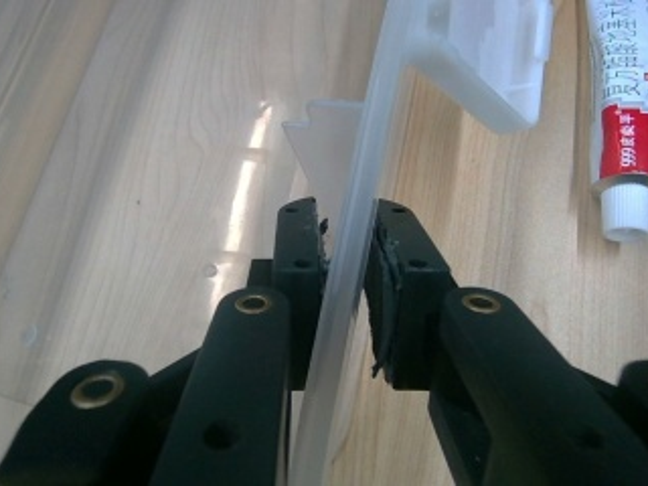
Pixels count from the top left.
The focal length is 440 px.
Q: Out of point (248, 351) and point (375, 146), which is closer in?
A: point (248, 351)
Q: What's the camera's distance to point (294, 282)?
A: around 8.2cm
Q: What's the depth of point (618, 215) in this frame?
A: around 15.2cm
